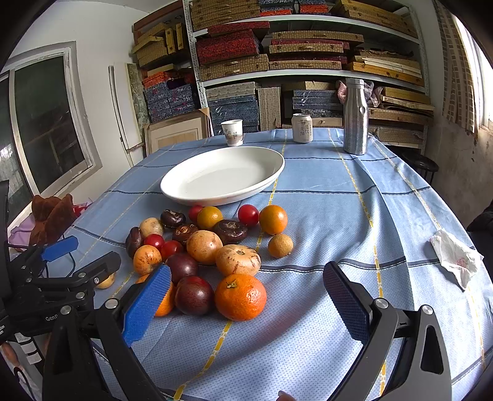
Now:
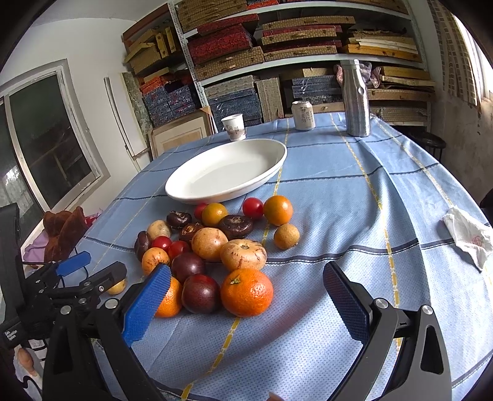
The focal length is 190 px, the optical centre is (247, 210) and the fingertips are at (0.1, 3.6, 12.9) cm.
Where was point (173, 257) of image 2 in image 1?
[166, 256]
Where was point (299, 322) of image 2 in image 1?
[291, 328]
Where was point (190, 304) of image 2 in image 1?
[183, 306]
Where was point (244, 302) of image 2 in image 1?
[240, 306]
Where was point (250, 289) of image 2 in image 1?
[246, 294]
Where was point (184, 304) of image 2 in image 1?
[177, 305]
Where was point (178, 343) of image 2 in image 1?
[168, 343]
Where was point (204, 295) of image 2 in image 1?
[199, 297]
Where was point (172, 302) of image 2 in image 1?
[165, 302]
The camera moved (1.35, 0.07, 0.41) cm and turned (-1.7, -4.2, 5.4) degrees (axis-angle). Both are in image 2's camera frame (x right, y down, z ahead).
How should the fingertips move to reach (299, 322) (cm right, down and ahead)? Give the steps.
Match in image 1: (291, 328)
Lens distortion: large, but it mostly cancels out here
Without the rotation = (291, 328) rotated by (1.7, 4.2, -5.4) degrees = (316, 318)
Parallax in x = 316 − 299 = 17 px
Pixels from centre = 316 − 247 = 69 px
Depth = (focal length × move right − pixels from centre × move ahead) / parallax = (190 × 1.35 − 69 × 0.41) / 17 = (256.5 − 28.29) / 17 = 228.21 / 17 = 13.4 cm
Right of the camera ≈ 4.2 cm
Down from the camera ≈ 9.3 cm
From the fingertips = (right, down, depth) − fingertips = (4.2, 9.3, 13.4) − (0.1, 3.6, 12.9) = (4.1, 5.7, 0.5) cm
Between the fingers? no
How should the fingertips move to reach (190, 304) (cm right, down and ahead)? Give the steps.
Match in image 1: (183, 306)
Lens distortion: large, but it mostly cancels out here
Without the rotation = (183, 306) rotated by (1.7, 4.2, -5.4) degrees = (208, 302)
Parallax in x = 208 − 190 = 18 px
Pixels from centre = 208 − 247 = -39 px
Depth = (focal length × move right − pixels from centre × move ahead) / parallax = (190 × 1.35 − (-39) × 0.41) / 18 = (256.5 − (-15.99)) / 18 = 272.49 / 18 = 15.1 cm
Right of the camera ≈ -5.2 cm
Down from the camera ≈ 8.5 cm
From the fingertips = (right, down, depth) − fingertips = (-5.2, 8.5, 15.1) − (0.1, 3.6, 12.9) = (-5.3, 4.9, 2.2) cm
Between the fingers? no
